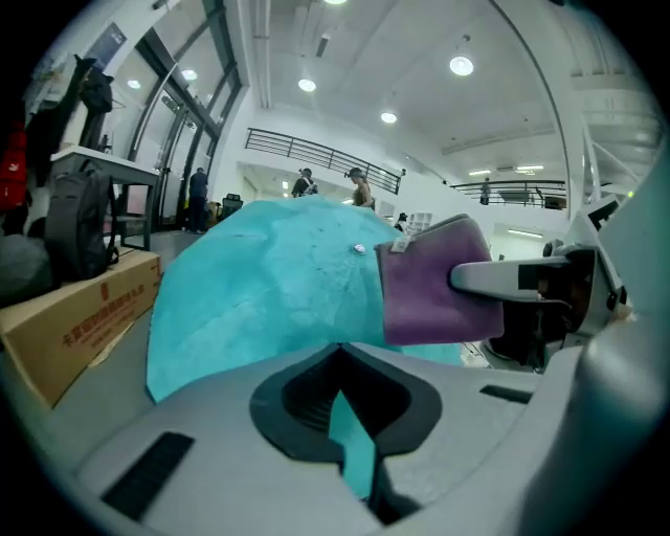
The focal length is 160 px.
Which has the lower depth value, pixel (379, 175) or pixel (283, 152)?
pixel (283, 152)
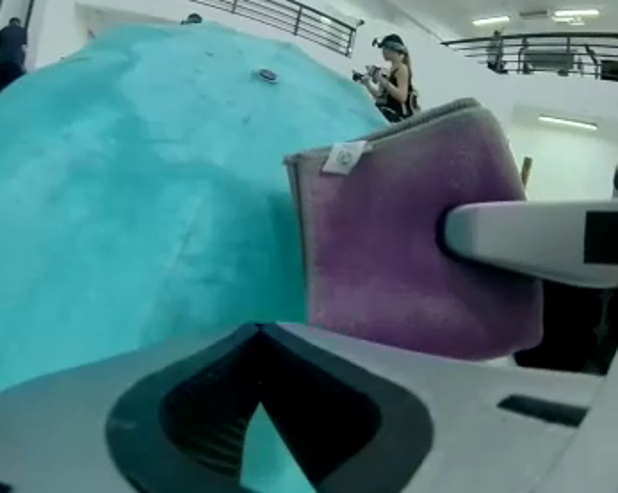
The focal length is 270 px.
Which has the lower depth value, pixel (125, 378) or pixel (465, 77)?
pixel (125, 378)
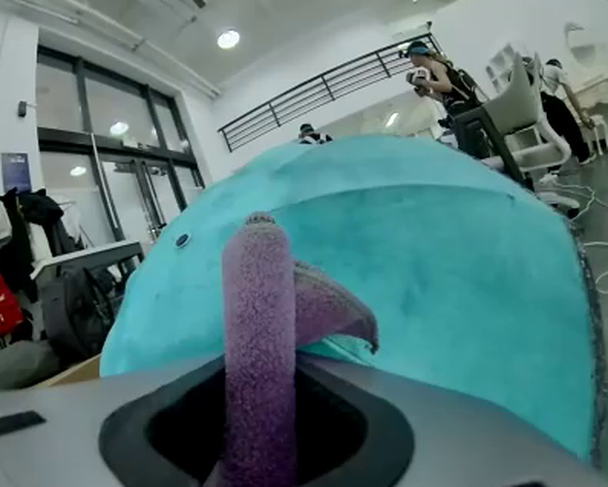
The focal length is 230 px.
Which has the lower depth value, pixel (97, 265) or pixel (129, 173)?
pixel (97, 265)
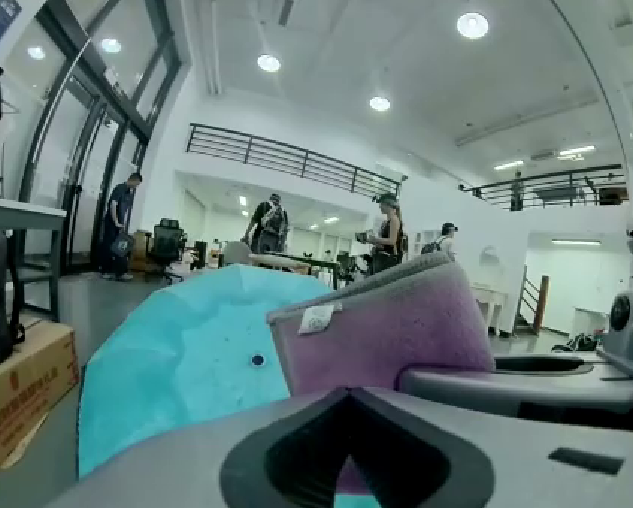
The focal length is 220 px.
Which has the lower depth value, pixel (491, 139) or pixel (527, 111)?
pixel (527, 111)
